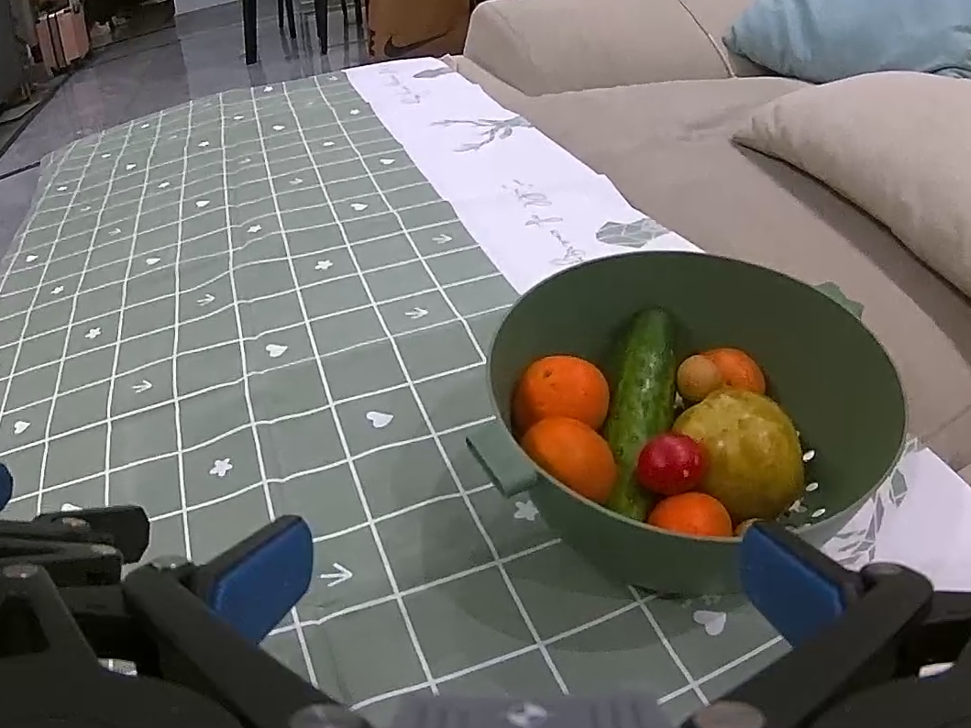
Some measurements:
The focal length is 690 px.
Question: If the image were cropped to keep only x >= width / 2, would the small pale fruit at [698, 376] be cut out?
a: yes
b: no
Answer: b

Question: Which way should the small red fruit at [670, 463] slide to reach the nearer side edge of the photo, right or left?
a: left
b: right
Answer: b

